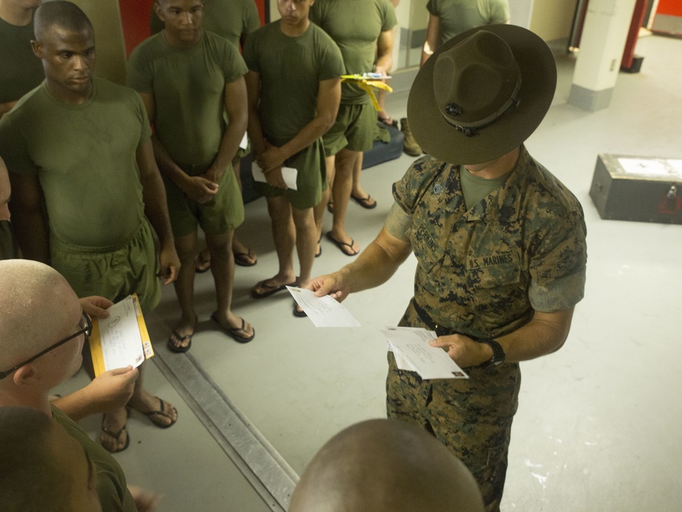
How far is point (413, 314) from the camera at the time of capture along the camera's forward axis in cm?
194

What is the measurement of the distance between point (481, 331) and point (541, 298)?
0.75 feet

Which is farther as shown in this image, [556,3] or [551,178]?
[556,3]

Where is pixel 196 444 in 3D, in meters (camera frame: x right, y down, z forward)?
(-0.66, 0.86, 2.65)

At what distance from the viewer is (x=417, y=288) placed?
6.29 ft

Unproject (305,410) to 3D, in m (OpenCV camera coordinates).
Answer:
(-0.17, 0.76, 2.82)

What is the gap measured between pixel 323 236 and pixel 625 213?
2.38 m

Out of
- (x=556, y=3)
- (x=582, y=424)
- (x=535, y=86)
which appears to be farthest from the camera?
(x=556, y=3)

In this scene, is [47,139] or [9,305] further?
[47,139]

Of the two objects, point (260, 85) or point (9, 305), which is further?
point (260, 85)

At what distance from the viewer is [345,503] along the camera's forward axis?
0.77m

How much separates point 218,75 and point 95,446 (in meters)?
1.92

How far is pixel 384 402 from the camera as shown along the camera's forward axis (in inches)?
113

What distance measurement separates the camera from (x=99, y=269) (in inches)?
91.8

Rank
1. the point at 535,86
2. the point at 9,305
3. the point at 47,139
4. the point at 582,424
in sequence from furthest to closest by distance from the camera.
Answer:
1. the point at 582,424
2. the point at 47,139
3. the point at 535,86
4. the point at 9,305

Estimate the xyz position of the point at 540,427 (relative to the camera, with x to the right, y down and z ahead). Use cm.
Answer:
(96, 83, 274)

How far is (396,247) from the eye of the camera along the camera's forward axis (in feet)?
6.50

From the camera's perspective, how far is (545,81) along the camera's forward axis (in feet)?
5.14

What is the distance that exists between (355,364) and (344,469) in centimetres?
233

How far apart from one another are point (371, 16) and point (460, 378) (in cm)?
289

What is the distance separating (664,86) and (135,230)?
24.3 ft

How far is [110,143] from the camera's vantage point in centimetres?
220

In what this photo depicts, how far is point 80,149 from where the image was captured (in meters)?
2.14
